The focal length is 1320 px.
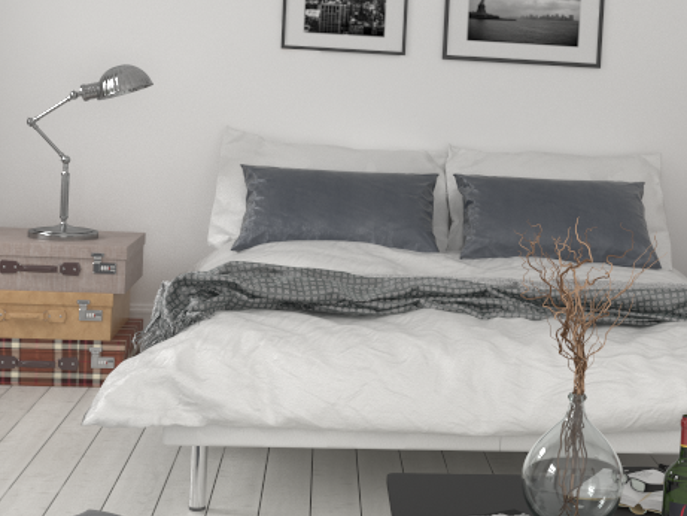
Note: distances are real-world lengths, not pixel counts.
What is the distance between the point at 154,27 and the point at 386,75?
103 cm

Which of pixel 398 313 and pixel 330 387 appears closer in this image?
pixel 330 387

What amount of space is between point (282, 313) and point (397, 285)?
0.45 metres

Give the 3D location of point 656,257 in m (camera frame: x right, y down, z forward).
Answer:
(1.27, 0.00, 5.27)

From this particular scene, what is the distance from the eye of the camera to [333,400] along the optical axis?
3.63 metres

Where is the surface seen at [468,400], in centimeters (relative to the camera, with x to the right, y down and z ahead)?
(35, 39, 365)

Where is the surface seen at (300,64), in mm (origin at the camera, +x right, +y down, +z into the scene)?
(-189, -852, 5853)

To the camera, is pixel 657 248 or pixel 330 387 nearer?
pixel 330 387

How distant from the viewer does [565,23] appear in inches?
230

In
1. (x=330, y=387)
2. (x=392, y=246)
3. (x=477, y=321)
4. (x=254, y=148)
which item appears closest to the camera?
(x=330, y=387)

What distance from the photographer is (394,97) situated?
5.87 m

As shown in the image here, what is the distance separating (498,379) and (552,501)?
1.03 m

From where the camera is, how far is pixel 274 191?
5.35 meters

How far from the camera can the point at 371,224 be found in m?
5.26

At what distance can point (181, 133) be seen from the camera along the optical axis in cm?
589

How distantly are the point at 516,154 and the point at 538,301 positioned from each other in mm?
1635

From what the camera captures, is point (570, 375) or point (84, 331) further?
point (84, 331)

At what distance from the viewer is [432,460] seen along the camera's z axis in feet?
14.4

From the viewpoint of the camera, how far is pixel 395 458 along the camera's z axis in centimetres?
440

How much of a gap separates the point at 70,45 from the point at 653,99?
102 inches

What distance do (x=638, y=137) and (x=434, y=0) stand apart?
112 cm

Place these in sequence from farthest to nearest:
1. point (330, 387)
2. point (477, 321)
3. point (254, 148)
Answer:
1. point (254, 148)
2. point (477, 321)
3. point (330, 387)

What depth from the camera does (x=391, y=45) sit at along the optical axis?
584cm
